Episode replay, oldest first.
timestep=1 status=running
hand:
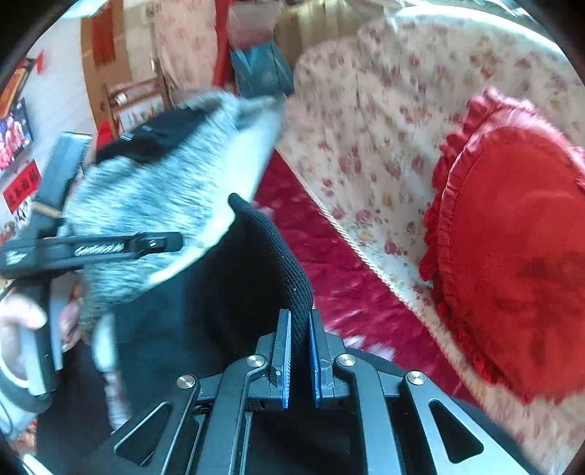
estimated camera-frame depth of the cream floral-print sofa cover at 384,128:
35.2 cm.
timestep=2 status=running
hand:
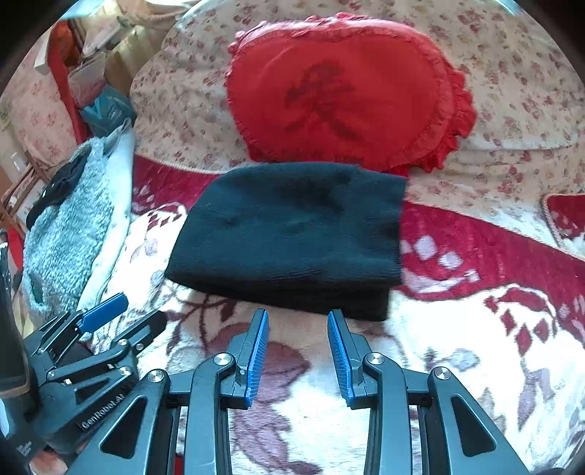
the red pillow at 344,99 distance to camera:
25.6 cm.
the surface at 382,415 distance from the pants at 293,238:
15.6 cm.
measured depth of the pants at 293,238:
18.9 cm.
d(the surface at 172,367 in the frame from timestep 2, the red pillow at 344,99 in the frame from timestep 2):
39.7 cm.
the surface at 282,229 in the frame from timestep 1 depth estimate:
33.9 cm.
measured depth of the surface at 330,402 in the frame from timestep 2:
14.7 cm.
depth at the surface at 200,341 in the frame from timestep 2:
19.7 cm.
